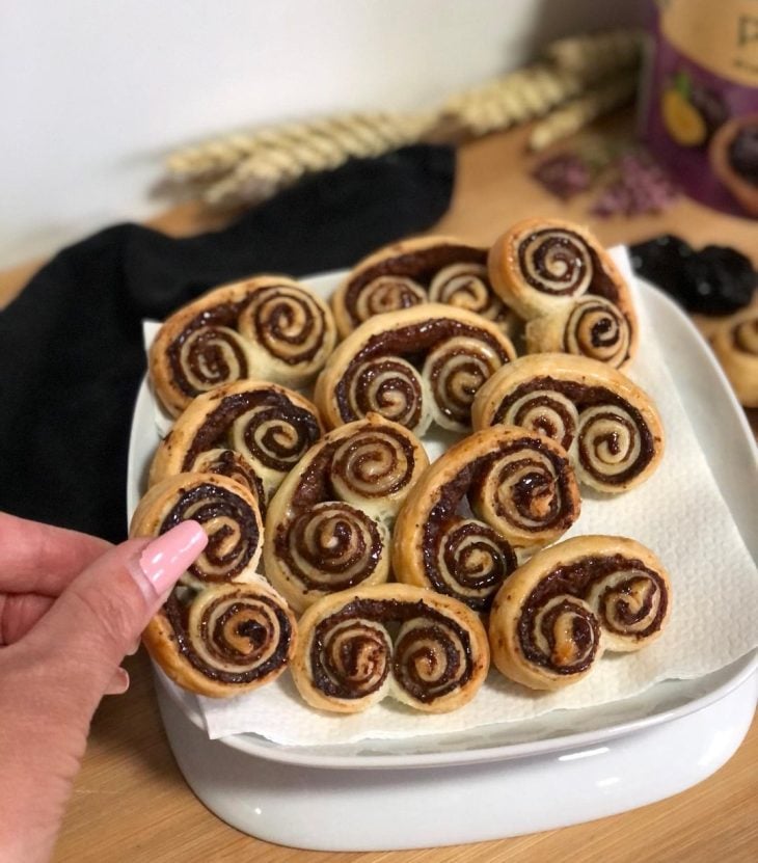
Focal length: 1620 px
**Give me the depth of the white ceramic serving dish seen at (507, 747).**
0.48 m

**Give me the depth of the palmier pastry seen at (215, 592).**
0.50 m

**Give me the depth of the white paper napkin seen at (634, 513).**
0.55 m

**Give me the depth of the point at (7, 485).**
0.60 m

